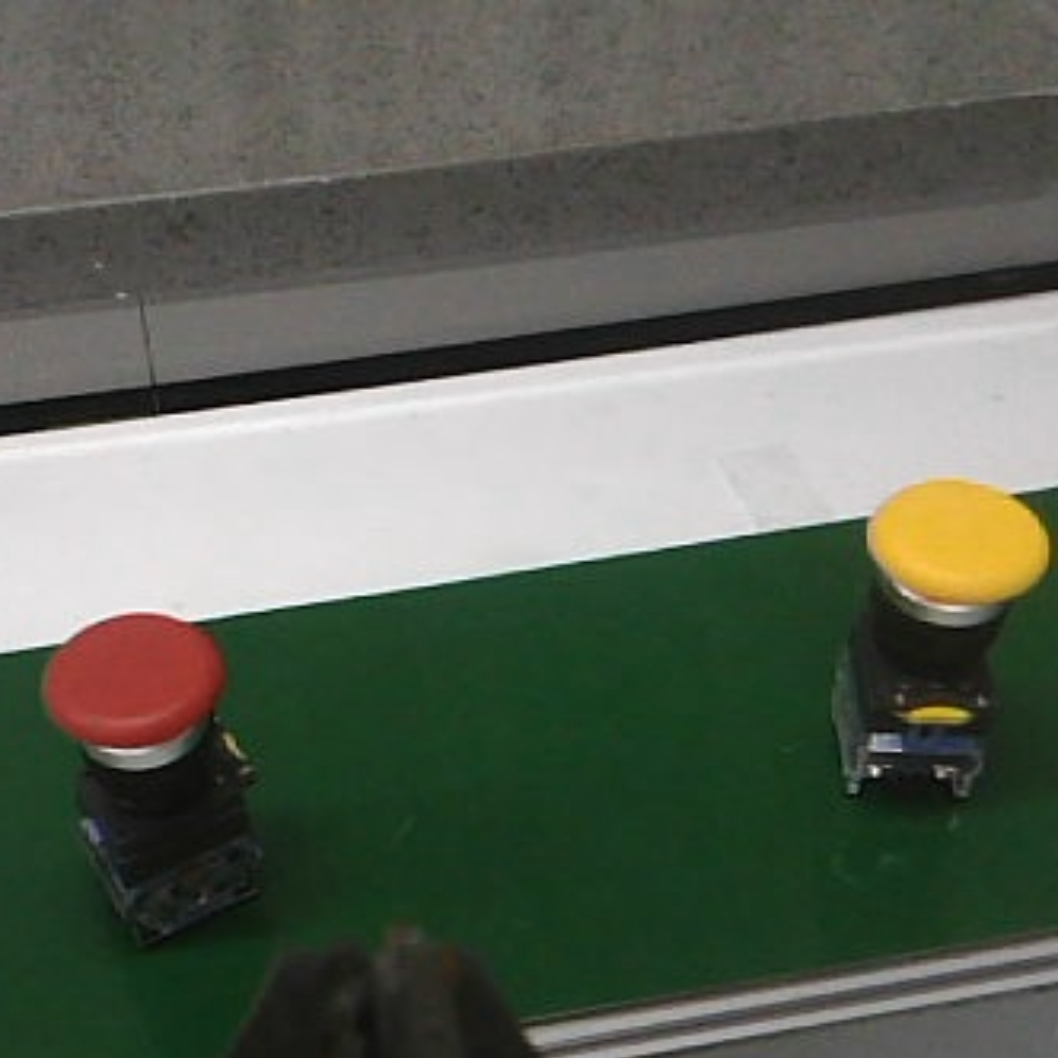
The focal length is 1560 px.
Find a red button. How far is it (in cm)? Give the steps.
Position in the image: (129, 683)
Opposite edges: (43, 680), (224, 680)
Span in the image = 224 - 43 = 181 px
Real span ≈ 3.8 cm
Depth = focal length * real span / span in the image = 1560 * 3.8 / 181 = 32.8 cm
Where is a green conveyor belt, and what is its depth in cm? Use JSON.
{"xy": [568, 772], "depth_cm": 40.2}
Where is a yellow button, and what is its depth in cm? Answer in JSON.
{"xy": [951, 540], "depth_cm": 35.3}
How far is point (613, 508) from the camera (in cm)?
58.2
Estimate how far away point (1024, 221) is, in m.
0.637
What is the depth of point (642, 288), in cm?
63.1
